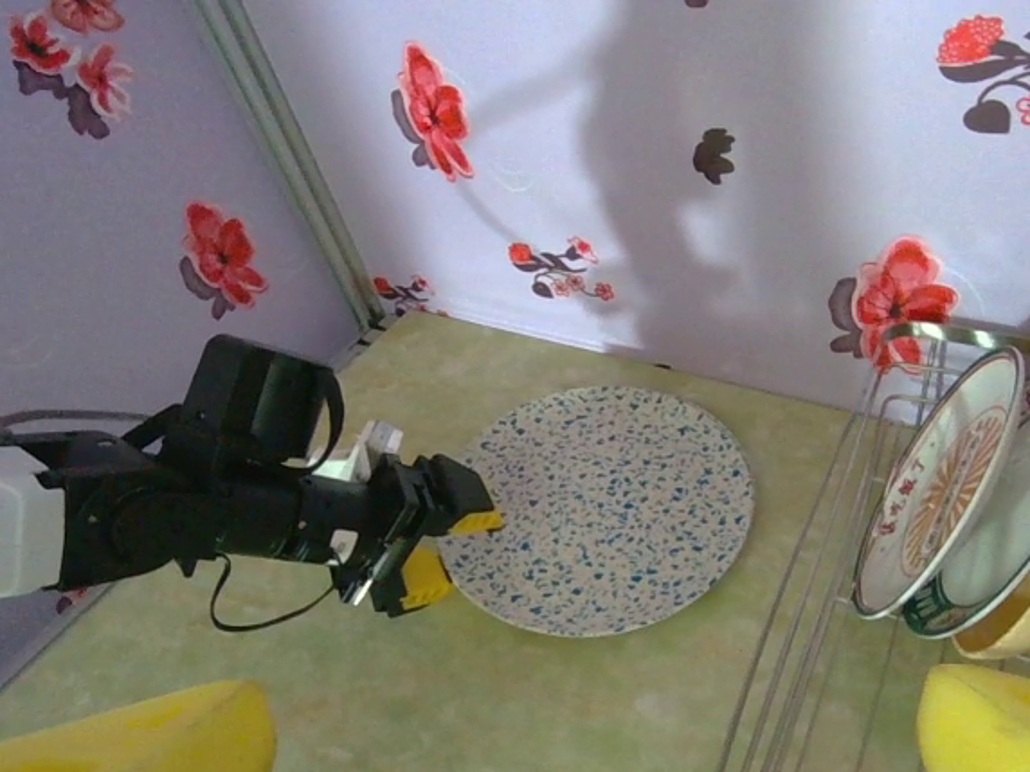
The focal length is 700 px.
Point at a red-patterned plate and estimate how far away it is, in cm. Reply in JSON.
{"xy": [939, 477], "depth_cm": 45.1}
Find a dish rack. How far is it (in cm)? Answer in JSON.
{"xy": [793, 702], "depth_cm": 44.4}
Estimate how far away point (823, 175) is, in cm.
47.9
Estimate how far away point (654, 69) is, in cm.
48.8
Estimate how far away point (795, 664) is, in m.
0.46
